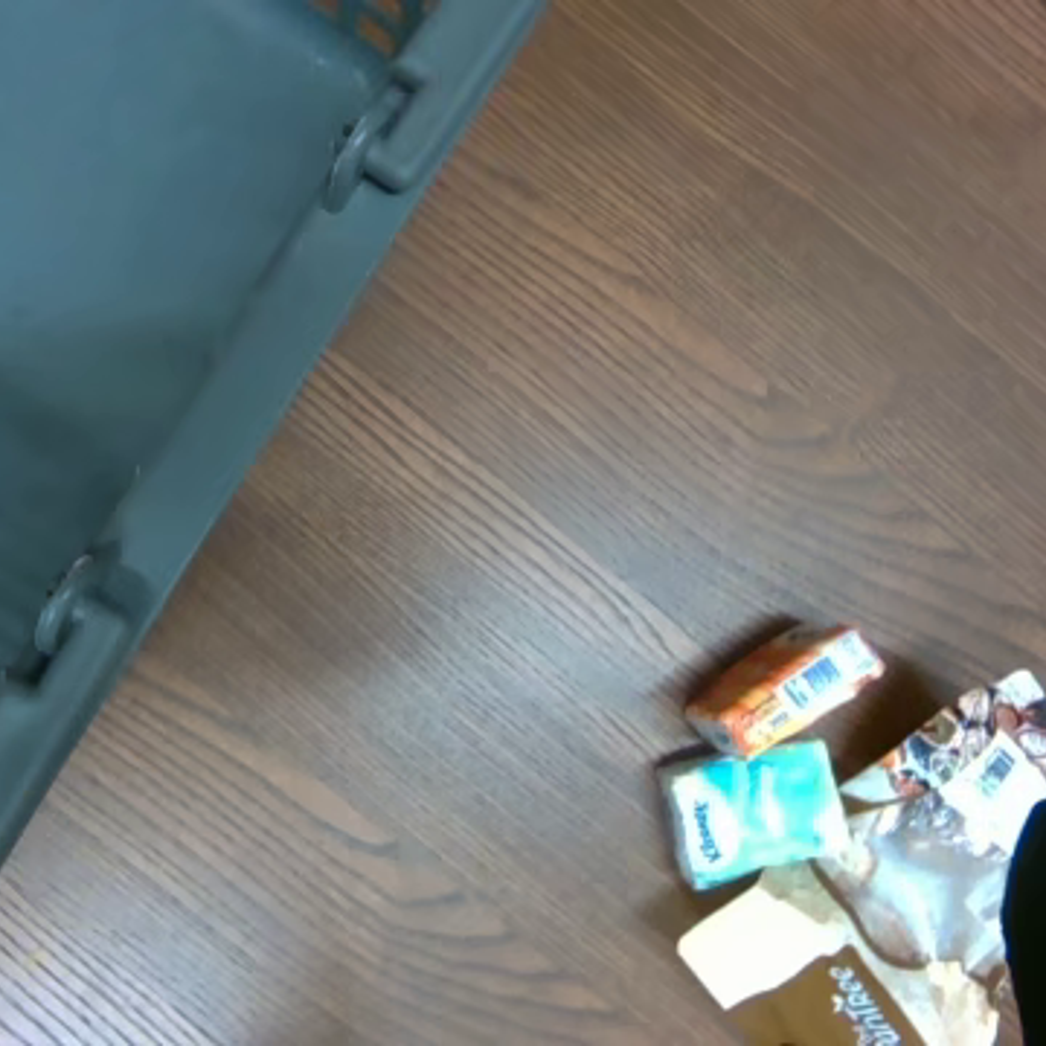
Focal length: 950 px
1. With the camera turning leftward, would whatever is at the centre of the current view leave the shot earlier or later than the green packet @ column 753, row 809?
later
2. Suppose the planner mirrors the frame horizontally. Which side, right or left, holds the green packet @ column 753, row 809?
left
